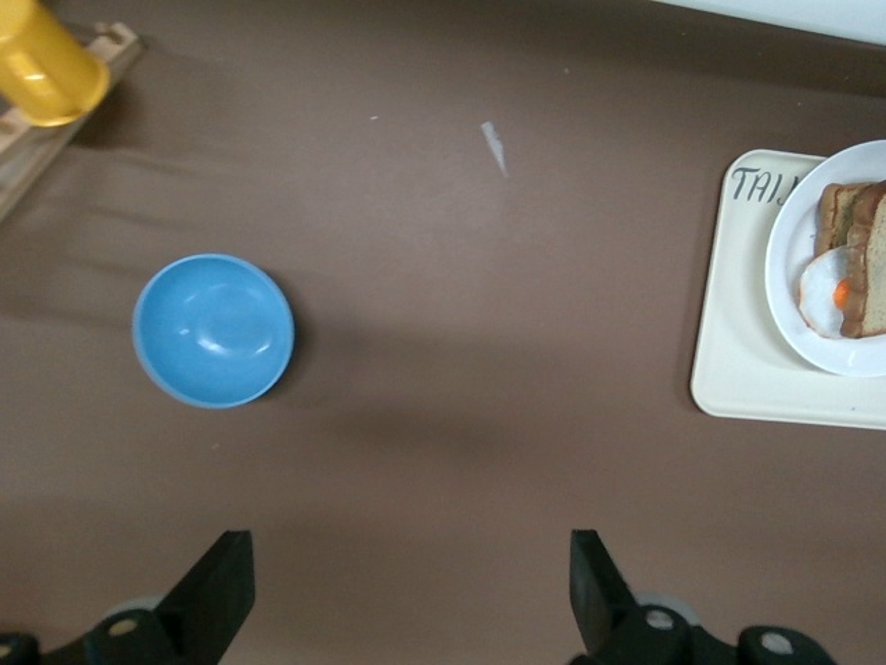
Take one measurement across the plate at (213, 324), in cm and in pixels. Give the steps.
Actual size ≈ 13.8 cm
Edges: (213, 254), (213, 408)
Size in the image = 408 − 254 = 154 px
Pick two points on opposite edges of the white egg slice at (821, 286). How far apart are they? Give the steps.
Actual size ≈ 7.8 cm
Edges: (819, 332), (824, 253)
Size in the image = √((824 − 819)² + (332 − 253)²) = 79 px
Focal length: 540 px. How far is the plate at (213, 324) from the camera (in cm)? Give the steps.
Depth = focal length × actual size ÷ size in the image = 540 × 13.8 ÷ 154 = 48.4 cm
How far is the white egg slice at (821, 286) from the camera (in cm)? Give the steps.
Depth = focal length × actual size ÷ size in the image = 540 × 7.8 ÷ 79 = 53.3 cm
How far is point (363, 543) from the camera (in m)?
0.55
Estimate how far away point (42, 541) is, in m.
0.54
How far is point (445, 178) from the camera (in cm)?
51.0
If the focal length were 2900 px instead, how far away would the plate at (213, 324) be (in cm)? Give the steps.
Depth = focal length × actual size ÷ size in the image = 2900 × 13.8 ÷ 154 = 259.9 cm
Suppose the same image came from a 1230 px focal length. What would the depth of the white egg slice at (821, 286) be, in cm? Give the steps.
Depth = focal length × actual size ÷ size in the image = 1230 × 7.8 ÷ 79 = 121.4 cm
